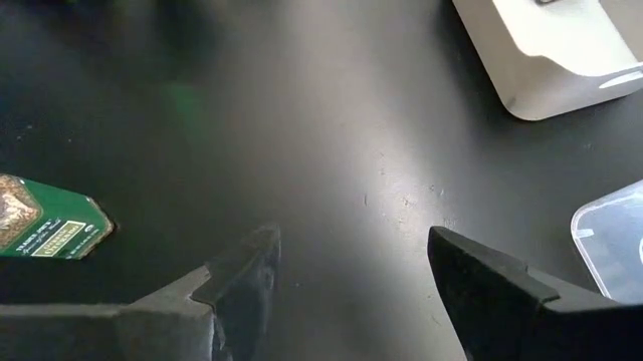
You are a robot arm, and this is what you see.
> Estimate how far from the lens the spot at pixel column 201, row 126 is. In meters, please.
0.311 m
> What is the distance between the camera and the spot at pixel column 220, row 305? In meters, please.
0.063 m
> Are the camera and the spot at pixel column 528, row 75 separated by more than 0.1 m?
yes
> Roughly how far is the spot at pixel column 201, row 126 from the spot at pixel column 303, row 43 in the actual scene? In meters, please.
0.131 m
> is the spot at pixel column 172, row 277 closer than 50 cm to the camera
yes
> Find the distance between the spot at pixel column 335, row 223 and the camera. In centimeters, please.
27.4 cm
